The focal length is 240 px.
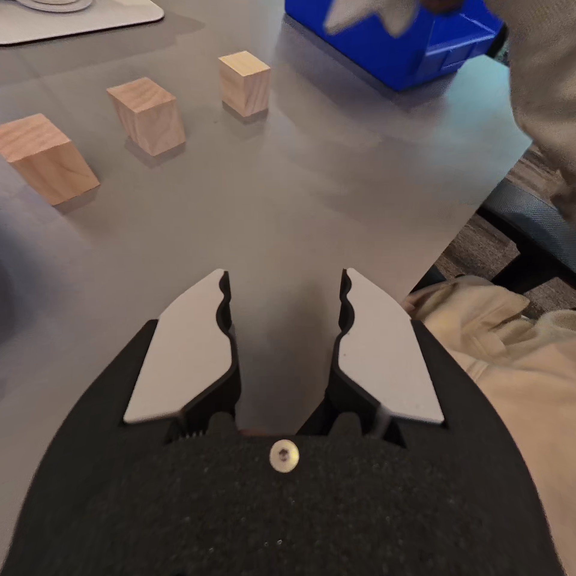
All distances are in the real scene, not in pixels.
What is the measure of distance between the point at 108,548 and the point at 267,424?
0.117 m

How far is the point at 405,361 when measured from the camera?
74 mm

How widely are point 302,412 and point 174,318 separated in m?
0.105

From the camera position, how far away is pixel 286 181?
0.240 meters

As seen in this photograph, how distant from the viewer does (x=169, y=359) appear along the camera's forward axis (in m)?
0.074

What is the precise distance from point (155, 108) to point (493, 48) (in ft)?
5.861

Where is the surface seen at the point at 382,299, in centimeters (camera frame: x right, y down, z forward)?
(3.9, 0.5, 10.0)

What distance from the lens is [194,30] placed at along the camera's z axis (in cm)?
34.4

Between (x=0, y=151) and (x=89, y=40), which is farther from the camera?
(x=89, y=40)

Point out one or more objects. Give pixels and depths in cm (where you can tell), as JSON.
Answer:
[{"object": "chair", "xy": [529, 224], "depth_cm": 32.7}, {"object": "blue bin", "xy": [389, 46], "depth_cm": 31.9}, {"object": "grey table", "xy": [280, 193], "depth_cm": 23.2}, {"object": "beige sleeve", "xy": [498, 358]}]

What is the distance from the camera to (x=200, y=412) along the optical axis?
64 millimetres

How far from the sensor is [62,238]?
7.04 inches

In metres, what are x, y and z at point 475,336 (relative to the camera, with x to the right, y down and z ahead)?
(0.211, 0.054, 0.273)

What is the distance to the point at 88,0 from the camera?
31.8 cm

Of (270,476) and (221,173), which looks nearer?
(270,476)

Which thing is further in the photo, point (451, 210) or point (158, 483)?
point (451, 210)

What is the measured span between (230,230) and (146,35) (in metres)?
0.336

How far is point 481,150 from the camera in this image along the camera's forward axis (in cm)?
31.9
